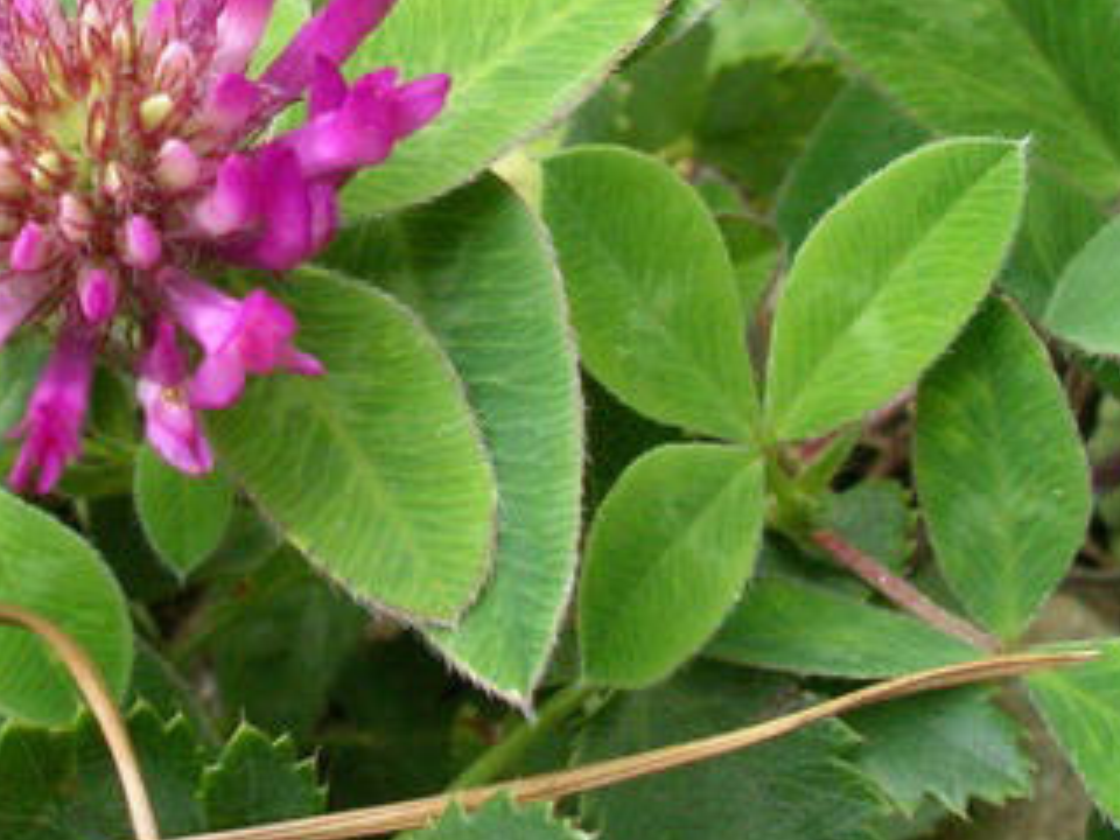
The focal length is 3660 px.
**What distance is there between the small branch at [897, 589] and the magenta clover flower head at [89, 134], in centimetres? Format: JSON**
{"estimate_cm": 5.6}

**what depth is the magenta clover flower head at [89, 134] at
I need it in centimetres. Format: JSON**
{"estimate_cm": 19.8}

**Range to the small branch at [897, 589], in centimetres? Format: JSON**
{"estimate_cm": 21.4}

